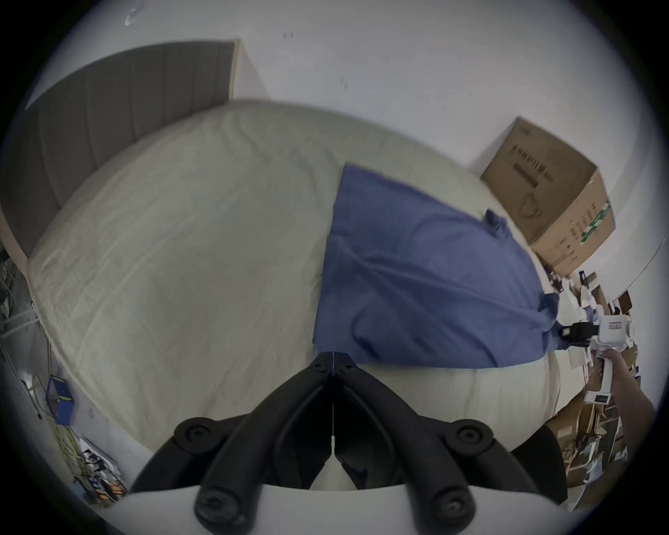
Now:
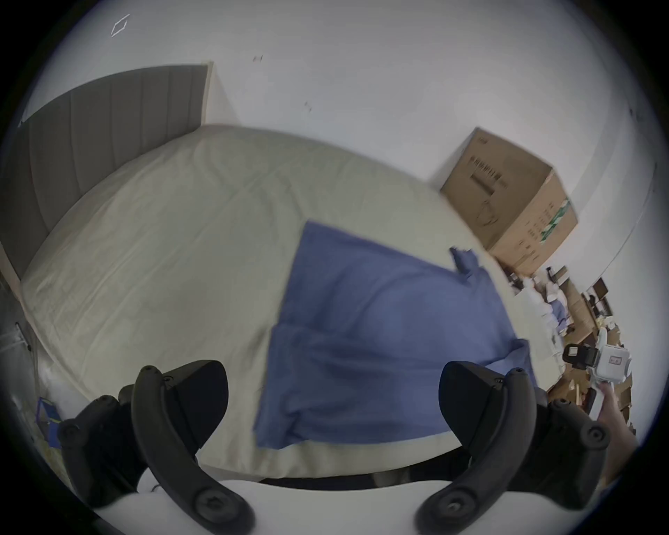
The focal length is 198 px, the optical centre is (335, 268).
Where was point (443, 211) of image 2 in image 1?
[486, 199]
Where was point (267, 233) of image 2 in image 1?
[309, 201]
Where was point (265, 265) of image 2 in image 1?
[308, 238]
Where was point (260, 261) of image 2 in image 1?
[302, 233]
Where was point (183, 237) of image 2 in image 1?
[204, 203]
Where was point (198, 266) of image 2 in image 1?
[222, 236]
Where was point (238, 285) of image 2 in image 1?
[273, 261]
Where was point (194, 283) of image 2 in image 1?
[215, 257]
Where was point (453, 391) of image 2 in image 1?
on the gripper
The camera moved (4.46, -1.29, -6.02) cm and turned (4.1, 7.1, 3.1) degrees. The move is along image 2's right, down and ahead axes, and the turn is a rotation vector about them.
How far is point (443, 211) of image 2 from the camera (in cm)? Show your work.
In image 1: (486, 199)
Lens distortion: too large to triangulate
Depth by eye ~ 79.6 cm
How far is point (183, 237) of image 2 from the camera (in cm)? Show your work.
In image 1: (204, 203)
Lens distortion: too large to triangulate
Depth by eye ~ 27.1 cm
